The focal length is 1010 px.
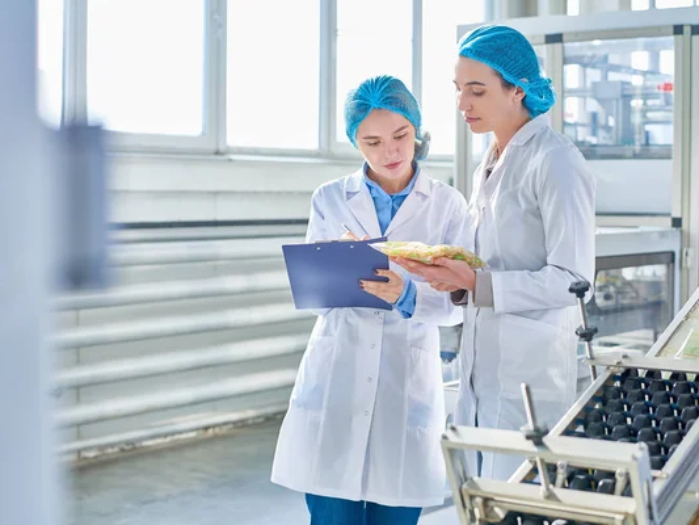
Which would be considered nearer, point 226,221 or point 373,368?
point 373,368

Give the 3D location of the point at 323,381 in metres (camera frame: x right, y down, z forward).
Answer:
(-0.06, 0.27, 2.26)

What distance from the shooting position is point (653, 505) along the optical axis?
1204 mm

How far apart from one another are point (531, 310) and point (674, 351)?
314 mm

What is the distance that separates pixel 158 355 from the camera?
457 centimetres

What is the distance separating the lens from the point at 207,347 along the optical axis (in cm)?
480

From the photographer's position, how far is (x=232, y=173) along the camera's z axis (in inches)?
193

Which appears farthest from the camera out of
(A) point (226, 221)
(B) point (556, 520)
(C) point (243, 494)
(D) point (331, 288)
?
(A) point (226, 221)

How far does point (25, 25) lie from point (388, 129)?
1.78 metres

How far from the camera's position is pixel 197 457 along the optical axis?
15.1 feet

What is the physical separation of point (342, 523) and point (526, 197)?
0.83 metres

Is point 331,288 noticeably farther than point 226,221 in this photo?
No

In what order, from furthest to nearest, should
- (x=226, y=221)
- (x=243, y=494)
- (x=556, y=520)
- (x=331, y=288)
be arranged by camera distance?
(x=226, y=221), (x=243, y=494), (x=331, y=288), (x=556, y=520)

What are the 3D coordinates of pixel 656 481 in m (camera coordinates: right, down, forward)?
(0.41, 0.29, 1.35)

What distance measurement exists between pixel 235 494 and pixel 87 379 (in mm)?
797

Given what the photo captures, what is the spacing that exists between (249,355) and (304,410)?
2742 mm

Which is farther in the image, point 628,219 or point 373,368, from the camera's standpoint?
point 628,219

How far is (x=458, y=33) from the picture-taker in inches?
187

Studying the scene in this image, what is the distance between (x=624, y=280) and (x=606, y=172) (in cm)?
61

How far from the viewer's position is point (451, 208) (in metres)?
2.37

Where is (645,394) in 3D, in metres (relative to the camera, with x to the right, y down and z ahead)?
(0.50, 0.22, 1.70)

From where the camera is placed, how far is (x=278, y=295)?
17.0 feet

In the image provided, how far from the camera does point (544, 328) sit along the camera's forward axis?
2065 mm
